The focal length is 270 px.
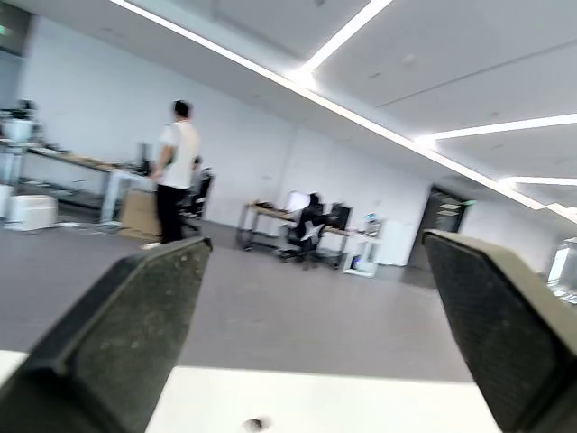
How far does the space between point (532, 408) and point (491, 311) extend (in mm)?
19

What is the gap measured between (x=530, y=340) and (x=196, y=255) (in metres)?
0.09

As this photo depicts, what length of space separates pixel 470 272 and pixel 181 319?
0.260 ft

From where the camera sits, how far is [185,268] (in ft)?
0.26

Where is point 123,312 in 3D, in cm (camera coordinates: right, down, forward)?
(-3.6, 1.7, 5.6)

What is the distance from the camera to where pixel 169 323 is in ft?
0.24

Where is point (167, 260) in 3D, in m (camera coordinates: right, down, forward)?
(-0.034, 0.008, 0.071)

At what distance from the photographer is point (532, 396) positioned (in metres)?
0.05

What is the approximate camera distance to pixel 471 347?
0.231 feet

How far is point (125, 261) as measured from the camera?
6.3cm

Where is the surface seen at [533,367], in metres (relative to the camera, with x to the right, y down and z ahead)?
(0.045, 0.027, 0.053)

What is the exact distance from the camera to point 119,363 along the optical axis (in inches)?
2.16

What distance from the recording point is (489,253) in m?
0.07

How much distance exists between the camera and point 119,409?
0.178ft

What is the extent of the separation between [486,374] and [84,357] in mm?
85

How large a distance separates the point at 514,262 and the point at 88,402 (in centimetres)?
9.1

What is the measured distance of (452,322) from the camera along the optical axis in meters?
0.08
